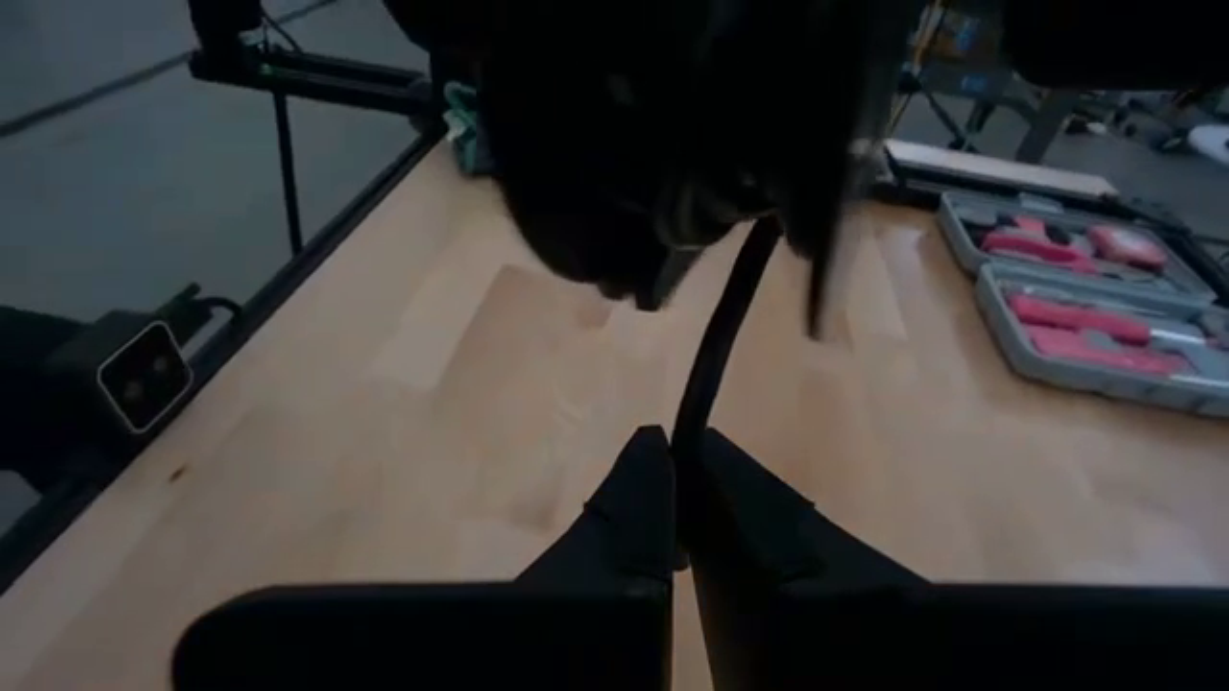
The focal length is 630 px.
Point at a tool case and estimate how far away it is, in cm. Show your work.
Position in the image: (1078, 248)
Edge pixels: (939, 226), (1184, 261)
Apparent size = sqrt((1184 - 939)^2 + (261 - 226)^2) = 247 px
Actual size: about 22.3 cm
Distance from the camera = focal length * actual size / apparent size = 630 * 22.3 / 247 = 56.9 cm
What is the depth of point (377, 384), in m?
0.358
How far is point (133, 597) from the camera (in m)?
0.253
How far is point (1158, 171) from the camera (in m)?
3.078
